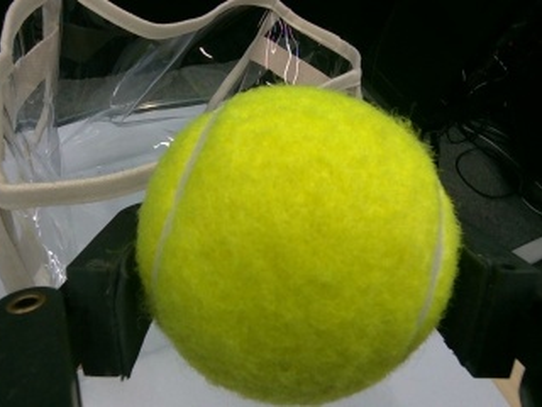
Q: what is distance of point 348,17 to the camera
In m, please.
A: The camera's distance to point 348,17 comes out to 1.39 m.
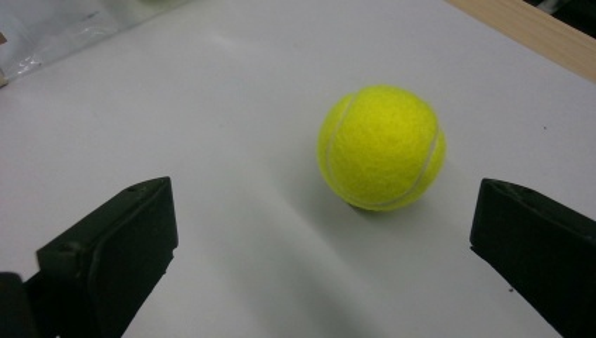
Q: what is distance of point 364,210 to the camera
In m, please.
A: The camera's distance to point 364,210 comes out to 0.19 m.
